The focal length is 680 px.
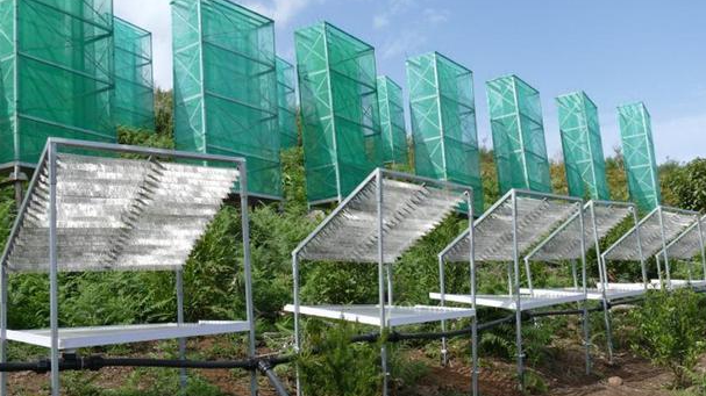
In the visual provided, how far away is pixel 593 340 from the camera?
8.58 metres

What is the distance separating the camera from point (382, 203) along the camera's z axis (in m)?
4.89

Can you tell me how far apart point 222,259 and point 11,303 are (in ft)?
7.19

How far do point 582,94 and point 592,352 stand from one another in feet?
62.7

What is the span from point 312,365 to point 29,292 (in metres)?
4.02

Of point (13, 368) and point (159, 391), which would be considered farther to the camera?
point (159, 391)

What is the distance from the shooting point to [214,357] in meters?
6.08

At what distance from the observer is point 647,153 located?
2695 cm

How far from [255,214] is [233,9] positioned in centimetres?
635

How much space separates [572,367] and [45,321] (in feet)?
17.7

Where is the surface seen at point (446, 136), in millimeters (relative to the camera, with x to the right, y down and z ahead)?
(2779, -1834, 20094)

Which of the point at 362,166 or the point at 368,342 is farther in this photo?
the point at 362,166

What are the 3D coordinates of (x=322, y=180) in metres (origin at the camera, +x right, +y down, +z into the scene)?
(-0.72, -0.42, 16.50)

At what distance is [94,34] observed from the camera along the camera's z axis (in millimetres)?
13421

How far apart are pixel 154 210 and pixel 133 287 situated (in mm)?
3456

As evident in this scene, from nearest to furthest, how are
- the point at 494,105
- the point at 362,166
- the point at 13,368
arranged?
the point at 13,368 < the point at 362,166 < the point at 494,105

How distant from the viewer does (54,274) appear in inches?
132

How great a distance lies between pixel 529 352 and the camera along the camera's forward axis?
681cm

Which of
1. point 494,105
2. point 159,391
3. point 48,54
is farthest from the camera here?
point 494,105

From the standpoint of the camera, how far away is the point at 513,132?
22.7 m

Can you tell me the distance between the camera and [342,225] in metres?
5.26

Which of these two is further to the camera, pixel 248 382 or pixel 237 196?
pixel 237 196

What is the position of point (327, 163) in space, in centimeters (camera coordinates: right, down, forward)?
(-61, -85, 1656)
